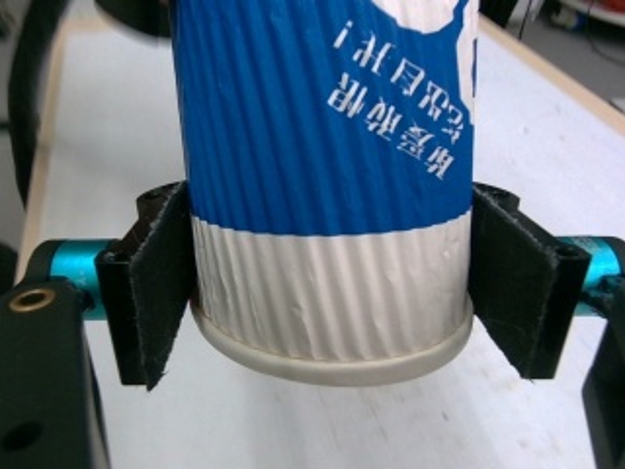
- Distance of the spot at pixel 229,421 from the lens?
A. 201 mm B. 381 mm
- A. 201 mm
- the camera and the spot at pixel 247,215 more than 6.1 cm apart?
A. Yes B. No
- A. Yes
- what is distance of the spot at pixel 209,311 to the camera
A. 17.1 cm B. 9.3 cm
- B. 9.3 cm
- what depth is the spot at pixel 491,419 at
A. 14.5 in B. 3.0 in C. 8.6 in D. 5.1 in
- C. 8.6 in
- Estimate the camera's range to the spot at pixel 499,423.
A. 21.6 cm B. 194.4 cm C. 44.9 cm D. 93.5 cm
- A. 21.6 cm
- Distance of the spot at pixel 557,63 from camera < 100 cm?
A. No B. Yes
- A. No
